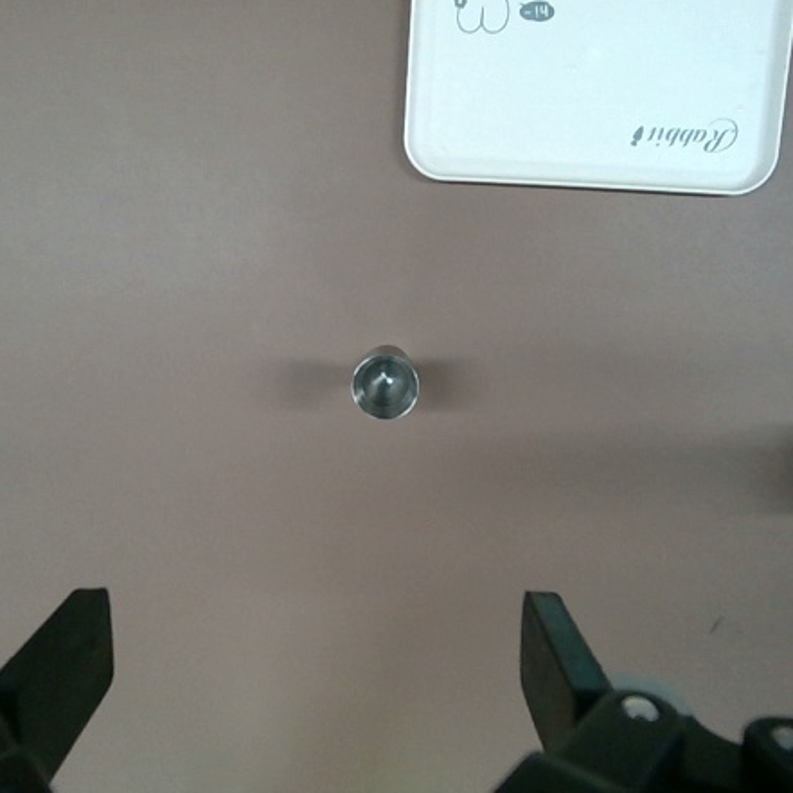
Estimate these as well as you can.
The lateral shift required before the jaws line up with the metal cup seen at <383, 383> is 2.7 cm to the right.
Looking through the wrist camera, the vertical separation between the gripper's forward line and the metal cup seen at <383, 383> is 2.1 cm up.
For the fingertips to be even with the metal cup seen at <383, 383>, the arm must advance 34.6 cm.
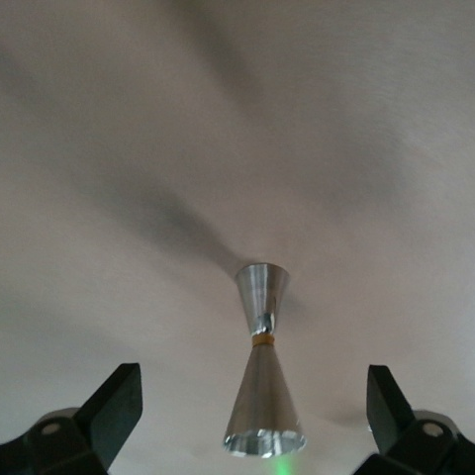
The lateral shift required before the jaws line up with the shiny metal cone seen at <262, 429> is 0.2 cm to the right.
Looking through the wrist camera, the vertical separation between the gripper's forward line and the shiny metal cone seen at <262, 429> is 3.8 cm down.
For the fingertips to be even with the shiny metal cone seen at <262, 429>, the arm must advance 3.0 cm.
